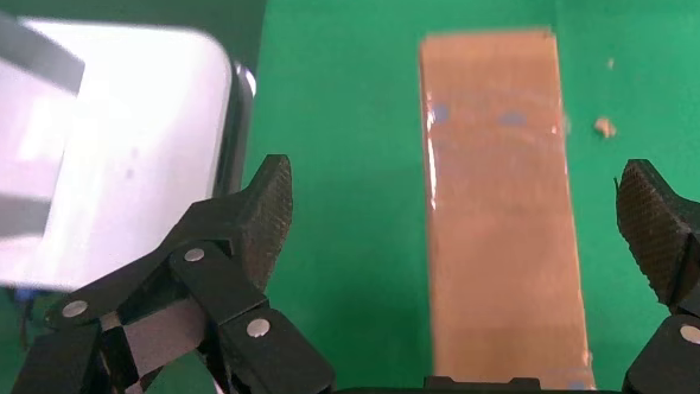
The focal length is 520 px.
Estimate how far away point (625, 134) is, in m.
0.423
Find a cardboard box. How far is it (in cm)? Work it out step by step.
Pixel: (508, 321)
Opposite edges: (428, 217), (571, 207)
Size in the image = √((571 - 428)² + (217 - 207)²) = 143 px
Physical size ≈ 4.9 cm
Distance = focal length × physical size / size in the image = 520 × 4.9 / 143 = 17.8 cm
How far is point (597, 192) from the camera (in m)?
0.415
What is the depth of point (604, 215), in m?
0.410
